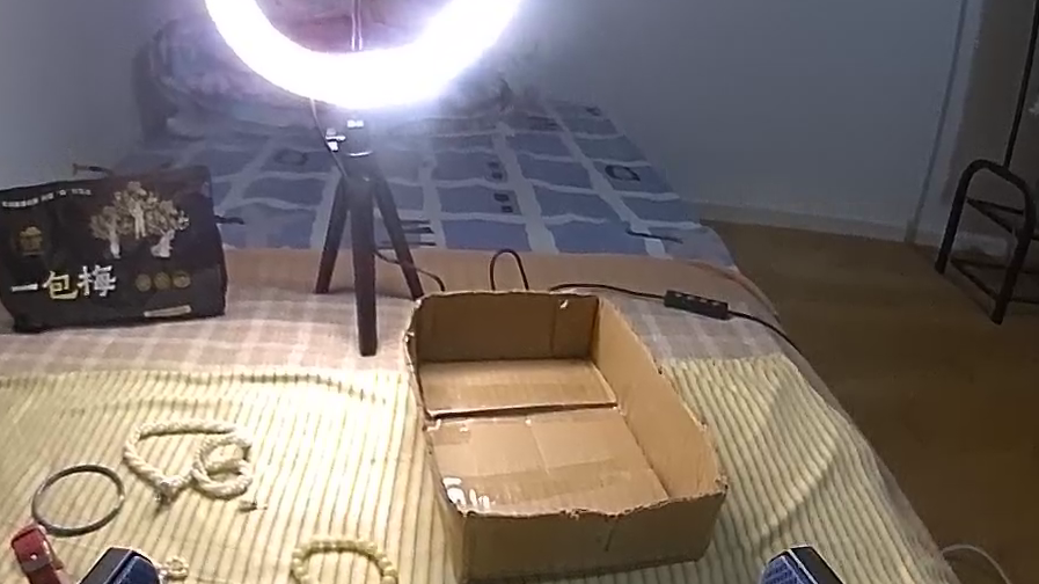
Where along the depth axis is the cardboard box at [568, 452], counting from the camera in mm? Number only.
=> 511
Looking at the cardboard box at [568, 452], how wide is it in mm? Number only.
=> 186
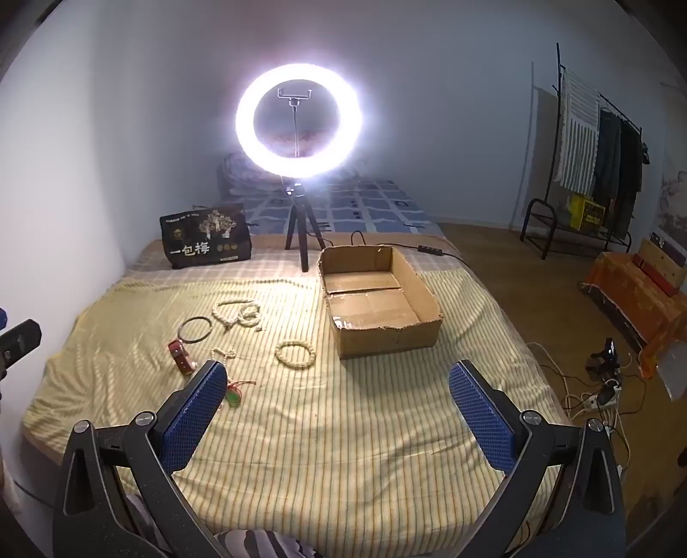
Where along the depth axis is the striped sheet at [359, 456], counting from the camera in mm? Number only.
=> 262
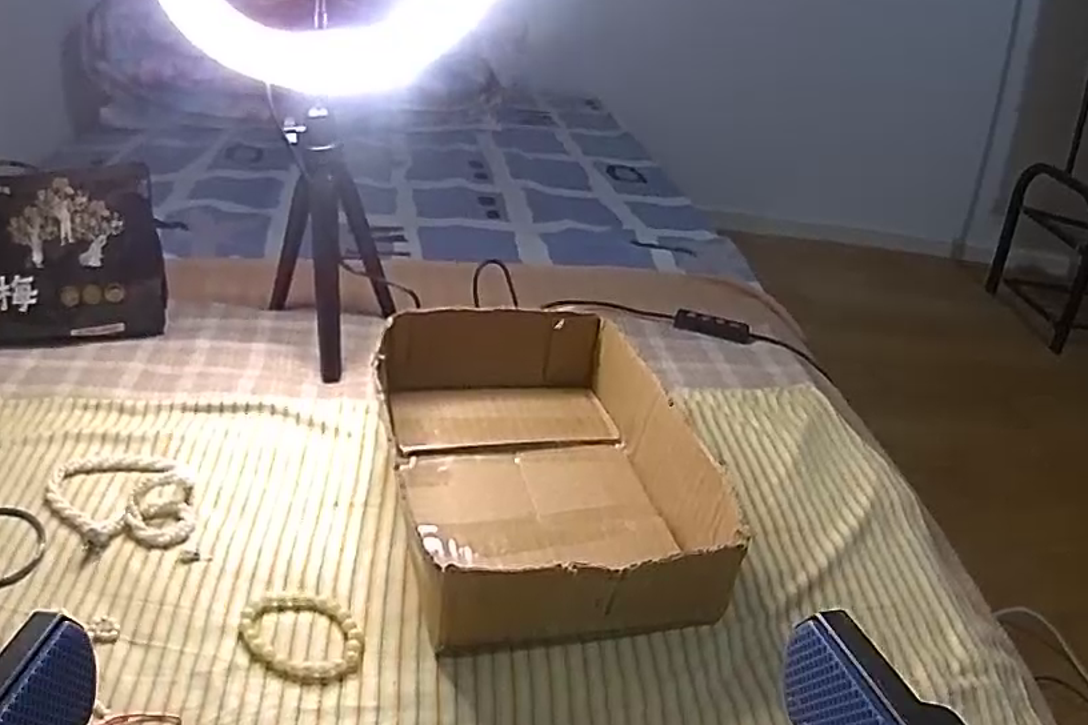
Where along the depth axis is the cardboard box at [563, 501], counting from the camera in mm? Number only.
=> 501
